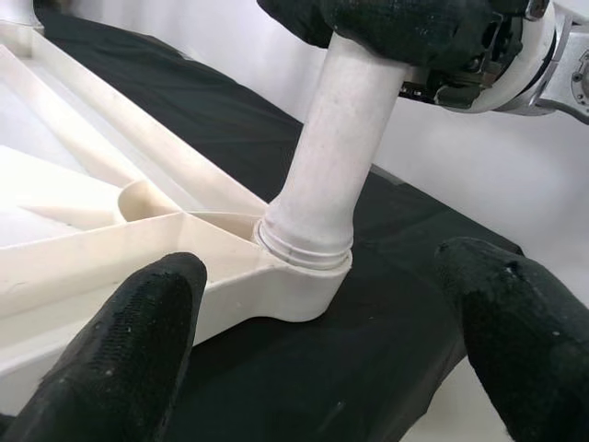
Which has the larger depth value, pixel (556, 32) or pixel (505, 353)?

Pixel (556, 32).

